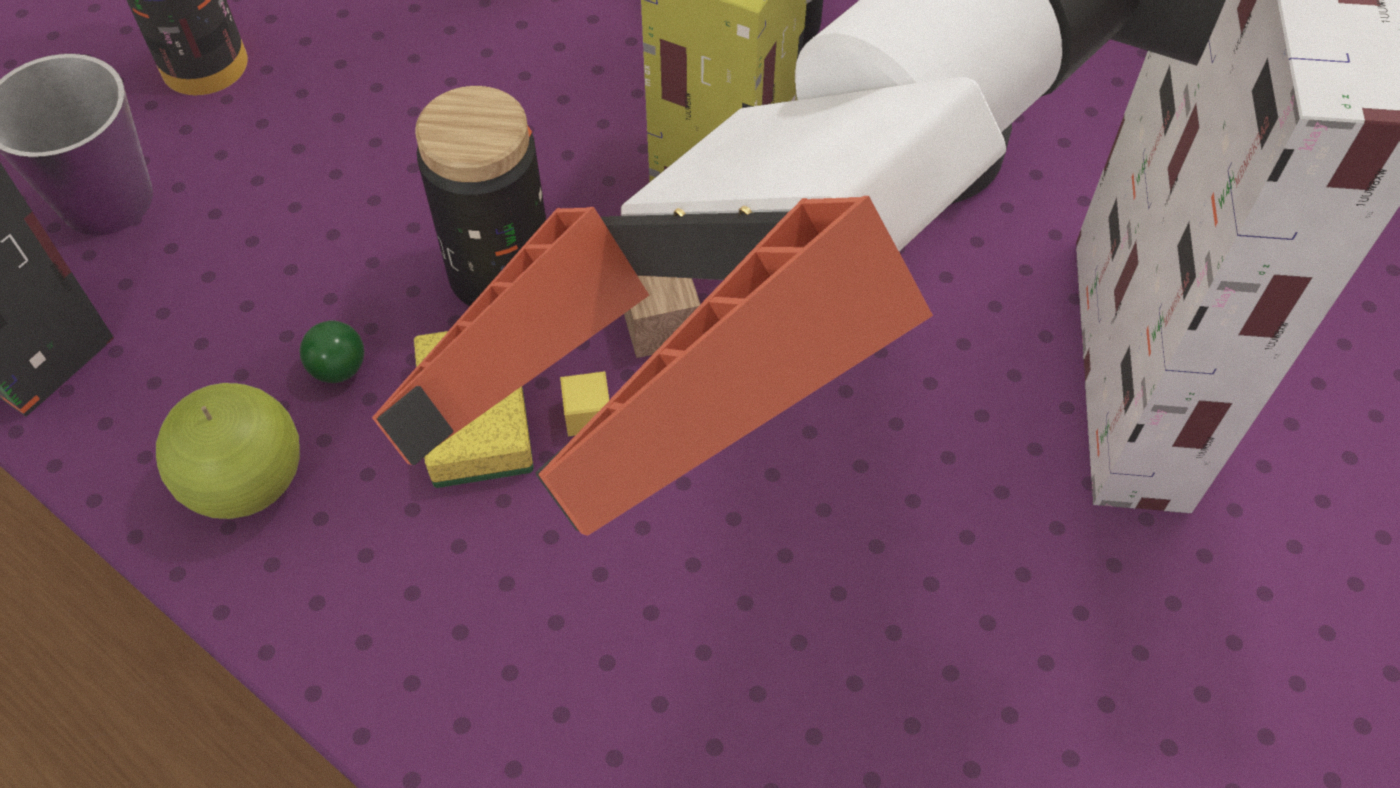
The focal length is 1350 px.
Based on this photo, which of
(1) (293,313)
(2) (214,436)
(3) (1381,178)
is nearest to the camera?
(3) (1381,178)

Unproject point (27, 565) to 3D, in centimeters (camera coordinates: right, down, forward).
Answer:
(-70.3, 17.9, 140.8)

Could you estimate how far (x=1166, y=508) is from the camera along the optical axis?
0.744 meters

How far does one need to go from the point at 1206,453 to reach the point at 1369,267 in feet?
0.787

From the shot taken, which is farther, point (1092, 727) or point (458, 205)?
point (458, 205)

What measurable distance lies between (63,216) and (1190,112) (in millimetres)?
658

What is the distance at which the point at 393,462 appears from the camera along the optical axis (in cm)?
76.3

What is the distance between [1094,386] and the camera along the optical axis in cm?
76.8

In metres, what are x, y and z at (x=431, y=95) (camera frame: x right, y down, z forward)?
(-0.182, -0.203, 0.915)

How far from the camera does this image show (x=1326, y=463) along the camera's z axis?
30.04 inches

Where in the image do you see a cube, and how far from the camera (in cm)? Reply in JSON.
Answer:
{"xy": [583, 399], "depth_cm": 75.6}

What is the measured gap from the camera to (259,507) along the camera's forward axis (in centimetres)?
72.0

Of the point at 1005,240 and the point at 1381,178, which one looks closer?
the point at 1381,178

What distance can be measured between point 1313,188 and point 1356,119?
37 mm

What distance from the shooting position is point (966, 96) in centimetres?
35.0

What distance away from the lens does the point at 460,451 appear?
2.410ft

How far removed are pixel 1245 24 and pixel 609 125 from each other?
0.447 meters

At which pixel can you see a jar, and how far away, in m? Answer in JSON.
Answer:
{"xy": [479, 183], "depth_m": 0.719}

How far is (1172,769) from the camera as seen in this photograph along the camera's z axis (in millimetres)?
671
